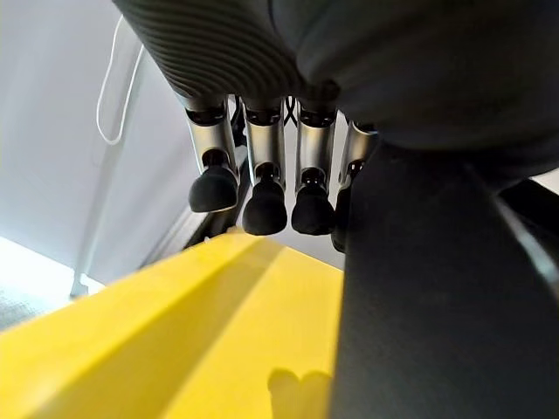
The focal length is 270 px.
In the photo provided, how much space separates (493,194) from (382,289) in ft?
0.109

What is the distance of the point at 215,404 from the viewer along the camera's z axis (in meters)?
0.126

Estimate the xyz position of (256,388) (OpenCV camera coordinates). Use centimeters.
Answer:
(-1.5, 8.3, 14.0)

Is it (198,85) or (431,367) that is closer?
(431,367)

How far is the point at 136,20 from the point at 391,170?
0.261 feet

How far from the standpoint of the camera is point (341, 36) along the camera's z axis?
54 mm

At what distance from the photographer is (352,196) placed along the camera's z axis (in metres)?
0.093

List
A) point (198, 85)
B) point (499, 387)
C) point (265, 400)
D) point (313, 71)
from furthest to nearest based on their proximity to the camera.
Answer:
1. point (265, 400)
2. point (198, 85)
3. point (313, 71)
4. point (499, 387)

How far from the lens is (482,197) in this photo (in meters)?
0.061

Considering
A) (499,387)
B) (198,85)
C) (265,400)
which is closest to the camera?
(499,387)

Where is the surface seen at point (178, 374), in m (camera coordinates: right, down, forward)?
(-0.053, 0.074, 0.135)

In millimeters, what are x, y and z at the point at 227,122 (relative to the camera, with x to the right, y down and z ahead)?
(-27, -48, 129)

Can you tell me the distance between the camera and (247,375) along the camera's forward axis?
0.146 meters

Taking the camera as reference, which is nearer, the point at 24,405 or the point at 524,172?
the point at 524,172

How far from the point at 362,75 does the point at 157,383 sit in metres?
0.147

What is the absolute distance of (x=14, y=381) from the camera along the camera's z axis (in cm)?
10.5

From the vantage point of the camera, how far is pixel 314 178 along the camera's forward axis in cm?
14.5

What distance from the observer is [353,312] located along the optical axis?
65mm

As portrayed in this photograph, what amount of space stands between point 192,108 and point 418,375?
0.113 metres

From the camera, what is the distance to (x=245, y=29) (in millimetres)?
67

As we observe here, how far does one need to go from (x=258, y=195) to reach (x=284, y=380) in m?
0.101

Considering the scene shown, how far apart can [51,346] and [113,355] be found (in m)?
0.026
